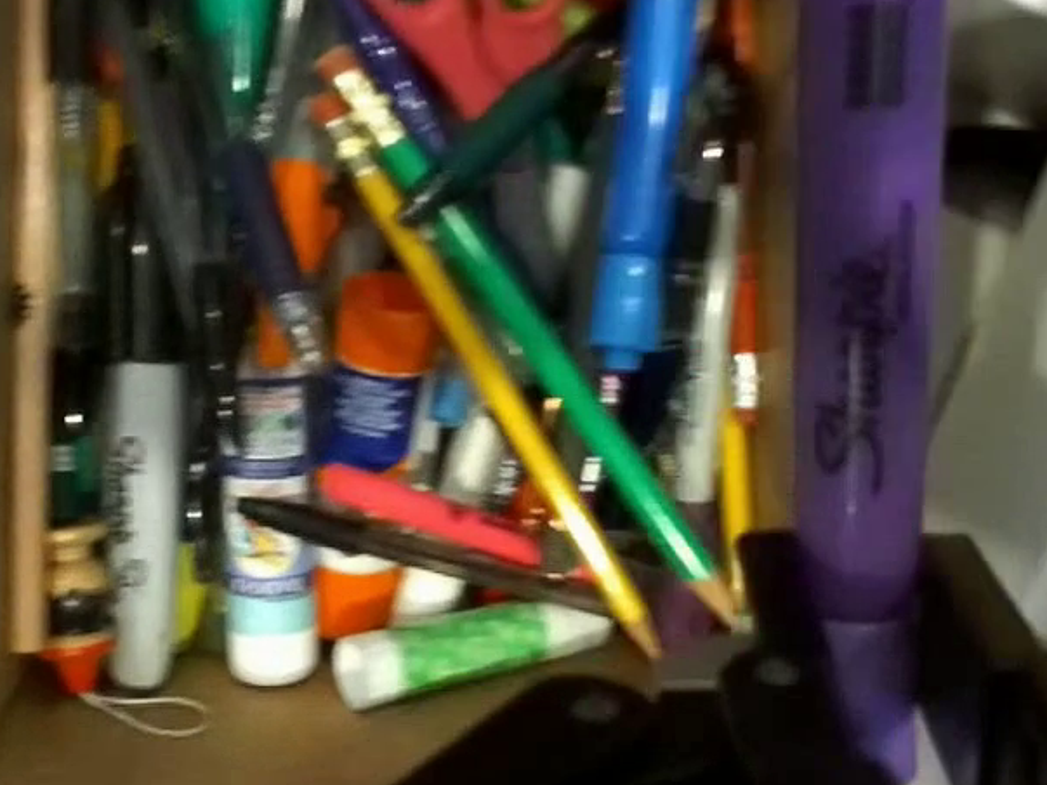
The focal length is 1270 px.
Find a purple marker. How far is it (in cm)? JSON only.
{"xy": [872, 235], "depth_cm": 14.5}
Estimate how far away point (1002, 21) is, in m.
0.399
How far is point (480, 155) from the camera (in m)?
0.304
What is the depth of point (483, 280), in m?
0.307
